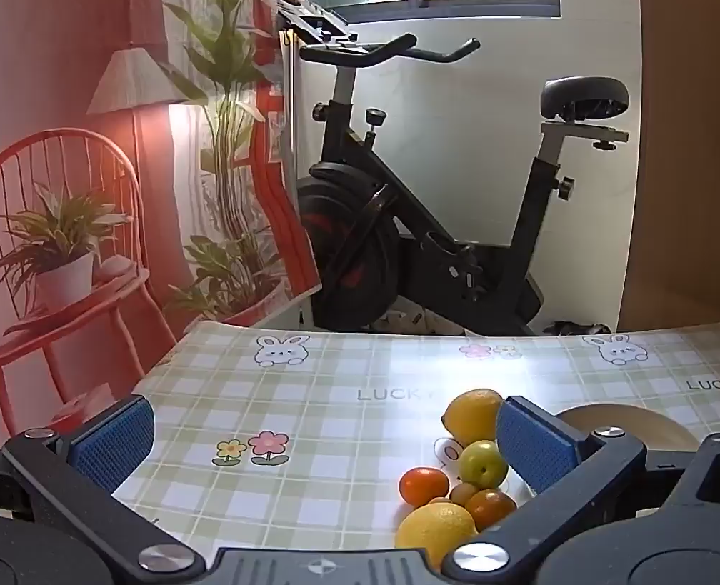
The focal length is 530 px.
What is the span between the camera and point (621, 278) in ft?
4.532

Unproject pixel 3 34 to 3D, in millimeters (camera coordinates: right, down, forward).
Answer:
(-577, -421, 658)

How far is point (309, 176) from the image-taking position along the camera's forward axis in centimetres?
146.5

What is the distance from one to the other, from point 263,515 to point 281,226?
1.040m

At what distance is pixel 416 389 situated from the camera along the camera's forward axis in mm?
605

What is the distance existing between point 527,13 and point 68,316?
1.346 m

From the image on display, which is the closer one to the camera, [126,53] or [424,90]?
[126,53]

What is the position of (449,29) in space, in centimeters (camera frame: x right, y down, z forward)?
(26.2, -73.4, 136.5)

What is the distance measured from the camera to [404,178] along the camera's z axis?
1.629 metres

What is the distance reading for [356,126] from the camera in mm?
1385

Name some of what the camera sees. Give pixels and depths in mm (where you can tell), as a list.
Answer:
- green fruit (481, 464): 436 mm
- plate (631, 425)
- small orange (423, 487): 425 mm
- worktop (306, 407): 580 mm

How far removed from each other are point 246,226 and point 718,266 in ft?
3.479

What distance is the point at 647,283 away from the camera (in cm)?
79.0

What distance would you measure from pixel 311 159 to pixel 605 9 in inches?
39.21

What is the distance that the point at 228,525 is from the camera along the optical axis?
1.383ft

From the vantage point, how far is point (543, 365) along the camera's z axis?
0.633 m

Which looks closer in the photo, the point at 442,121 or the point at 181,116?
the point at 181,116
